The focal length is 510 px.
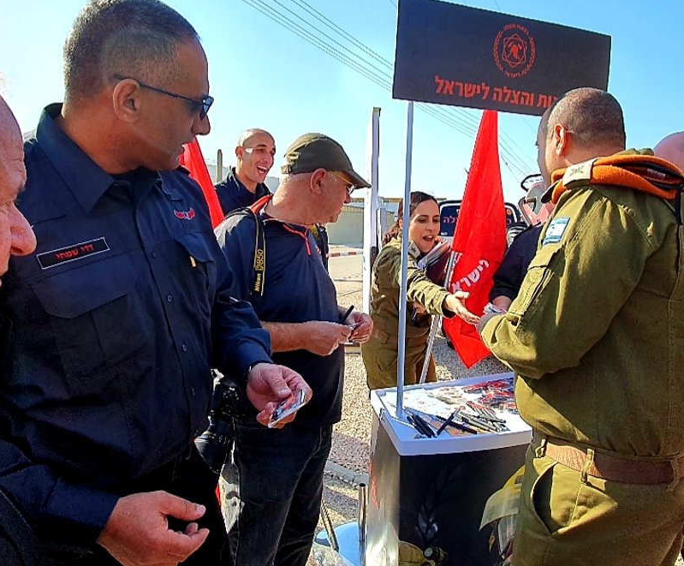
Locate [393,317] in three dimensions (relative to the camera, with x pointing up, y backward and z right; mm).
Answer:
(-272, -4145, 407)

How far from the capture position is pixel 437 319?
3.14m

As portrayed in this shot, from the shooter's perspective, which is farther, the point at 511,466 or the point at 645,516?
the point at 511,466

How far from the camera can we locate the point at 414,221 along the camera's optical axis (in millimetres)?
4727

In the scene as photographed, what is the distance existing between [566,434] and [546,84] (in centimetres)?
201

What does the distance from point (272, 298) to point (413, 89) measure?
1.20 m

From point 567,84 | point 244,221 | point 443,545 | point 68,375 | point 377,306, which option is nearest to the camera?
point 68,375

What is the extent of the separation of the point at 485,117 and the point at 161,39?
2761 mm

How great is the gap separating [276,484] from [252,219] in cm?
117

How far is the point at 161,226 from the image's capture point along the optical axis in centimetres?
152

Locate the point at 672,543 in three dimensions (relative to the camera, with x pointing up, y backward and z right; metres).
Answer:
(-0.81, -1.67, 1.02)

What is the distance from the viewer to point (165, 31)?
1419 millimetres

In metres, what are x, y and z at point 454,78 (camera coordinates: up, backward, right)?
(1.01, -2.48, 0.55)

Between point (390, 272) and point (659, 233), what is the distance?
8.37 feet

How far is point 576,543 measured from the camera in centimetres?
158

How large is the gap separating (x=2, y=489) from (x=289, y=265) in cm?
148

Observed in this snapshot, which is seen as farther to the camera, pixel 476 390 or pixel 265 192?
pixel 265 192

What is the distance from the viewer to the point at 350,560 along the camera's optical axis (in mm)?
3053

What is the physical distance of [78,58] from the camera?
1.38 meters

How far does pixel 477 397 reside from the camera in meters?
2.39

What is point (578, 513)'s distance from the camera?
5.15 feet

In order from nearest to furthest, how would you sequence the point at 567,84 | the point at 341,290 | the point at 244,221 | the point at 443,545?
the point at 443,545
the point at 244,221
the point at 567,84
the point at 341,290

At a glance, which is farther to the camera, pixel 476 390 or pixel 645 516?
pixel 476 390
